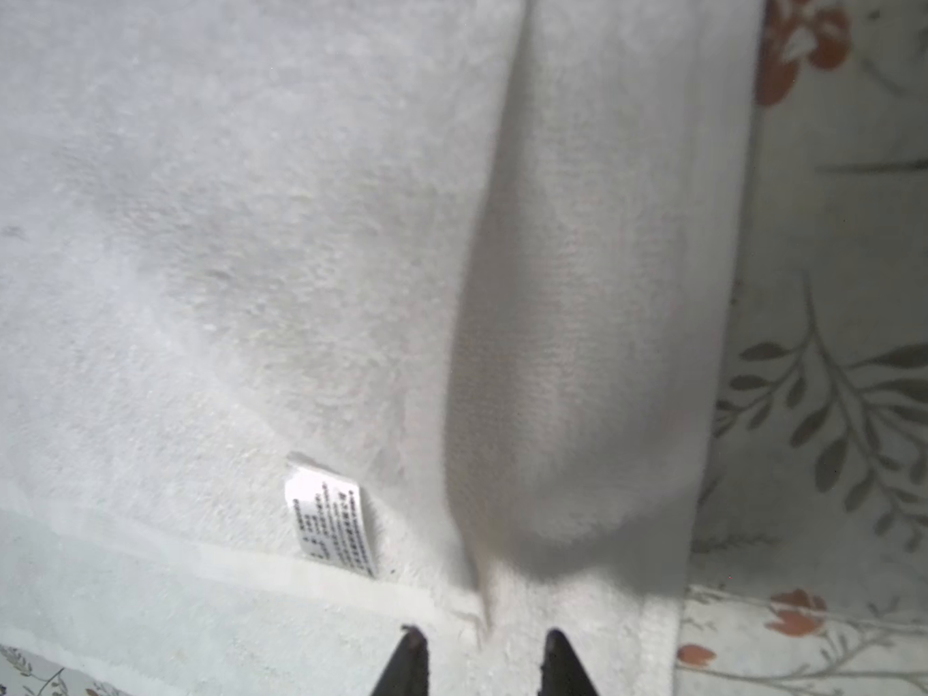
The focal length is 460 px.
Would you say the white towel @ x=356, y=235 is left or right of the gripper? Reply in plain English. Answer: It's left for the white towel @ x=356, y=235.
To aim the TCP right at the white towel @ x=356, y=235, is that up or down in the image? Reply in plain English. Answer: Should be up.
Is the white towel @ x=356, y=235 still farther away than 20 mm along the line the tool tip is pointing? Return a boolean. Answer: true
